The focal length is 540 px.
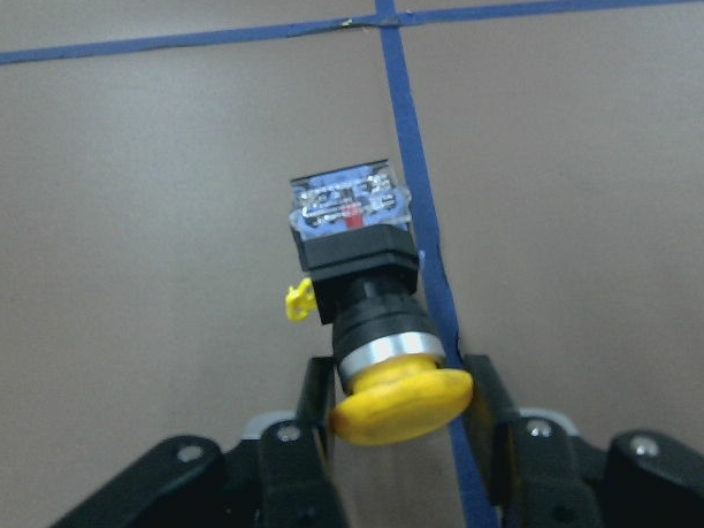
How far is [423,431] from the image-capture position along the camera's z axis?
13.8cm

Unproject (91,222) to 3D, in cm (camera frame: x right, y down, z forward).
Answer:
(-9.8, -1.6, 20.4)

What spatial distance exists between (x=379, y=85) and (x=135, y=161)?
0.347 feet

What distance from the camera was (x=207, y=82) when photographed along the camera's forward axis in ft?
0.78

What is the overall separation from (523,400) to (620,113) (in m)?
0.13

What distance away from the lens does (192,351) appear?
0.17 meters

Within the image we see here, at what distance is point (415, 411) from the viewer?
12.9 cm

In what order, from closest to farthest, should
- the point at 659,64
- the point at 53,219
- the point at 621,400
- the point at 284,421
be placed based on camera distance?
the point at 284,421 < the point at 621,400 < the point at 53,219 < the point at 659,64

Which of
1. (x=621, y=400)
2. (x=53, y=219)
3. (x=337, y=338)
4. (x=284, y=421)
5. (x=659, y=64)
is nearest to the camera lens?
(x=284, y=421)

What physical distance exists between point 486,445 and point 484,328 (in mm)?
57

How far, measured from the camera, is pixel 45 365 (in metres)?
0.18

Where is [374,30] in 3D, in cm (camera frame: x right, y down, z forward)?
(1.0, -10.7, 24.6)

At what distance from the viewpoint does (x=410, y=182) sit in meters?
0.21

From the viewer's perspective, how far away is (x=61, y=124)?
228 millimetres

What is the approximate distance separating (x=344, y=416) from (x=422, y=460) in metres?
0.04

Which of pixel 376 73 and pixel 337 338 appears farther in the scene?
pixel 376 73

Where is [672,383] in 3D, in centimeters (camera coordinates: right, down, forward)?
(10.0, 3.8, 16.7)

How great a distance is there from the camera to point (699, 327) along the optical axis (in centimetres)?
17.5

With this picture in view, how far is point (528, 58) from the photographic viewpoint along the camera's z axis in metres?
0.23

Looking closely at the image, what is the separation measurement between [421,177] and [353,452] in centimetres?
10.5

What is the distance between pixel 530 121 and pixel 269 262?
0.12 m

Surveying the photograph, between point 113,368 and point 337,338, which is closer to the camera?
point 337,338

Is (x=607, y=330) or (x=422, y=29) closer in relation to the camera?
(x=607, y=330)
